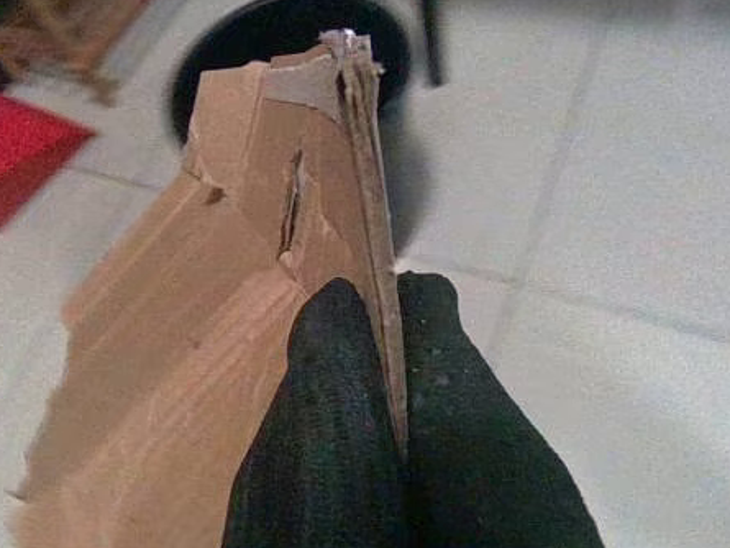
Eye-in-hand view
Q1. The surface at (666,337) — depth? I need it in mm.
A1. I'd estimate 697 mm.

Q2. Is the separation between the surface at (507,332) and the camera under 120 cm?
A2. Yes

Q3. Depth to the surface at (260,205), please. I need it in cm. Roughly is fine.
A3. Depth: 17 cm.

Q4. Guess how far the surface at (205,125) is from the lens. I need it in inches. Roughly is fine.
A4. Looks like 8 in.

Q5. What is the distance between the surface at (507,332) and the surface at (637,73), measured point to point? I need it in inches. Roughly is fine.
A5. Just about 15 in.

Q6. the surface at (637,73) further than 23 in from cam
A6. Yes

